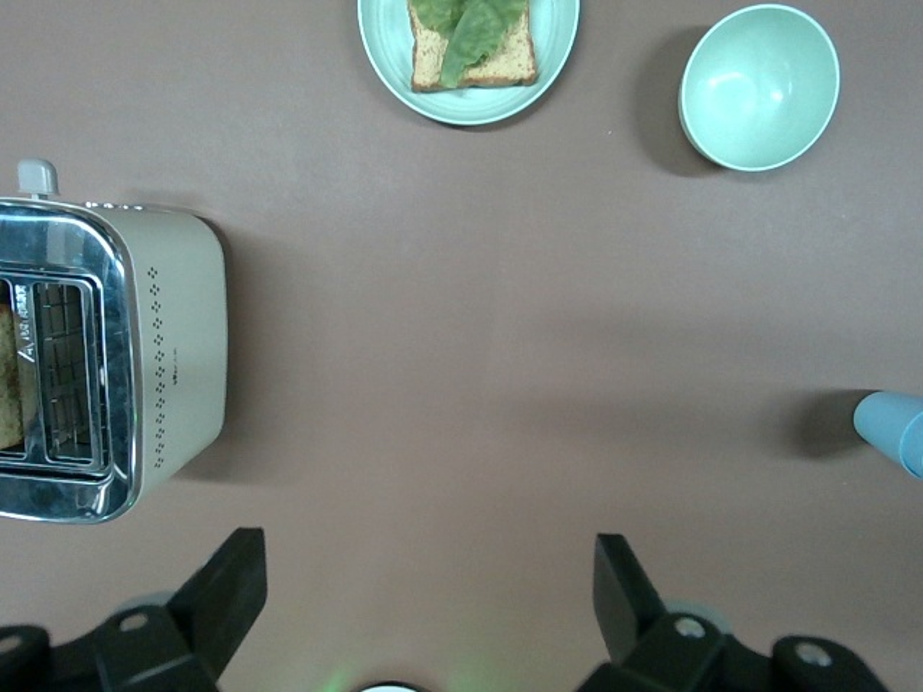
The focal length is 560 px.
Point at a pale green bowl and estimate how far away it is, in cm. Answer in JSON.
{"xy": [760, 80], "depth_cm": 51.6}
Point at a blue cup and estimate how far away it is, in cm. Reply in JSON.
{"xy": [889, 417], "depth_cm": 54.3}
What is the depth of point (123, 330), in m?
0.413
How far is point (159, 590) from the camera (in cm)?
65.7
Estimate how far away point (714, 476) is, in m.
0.614
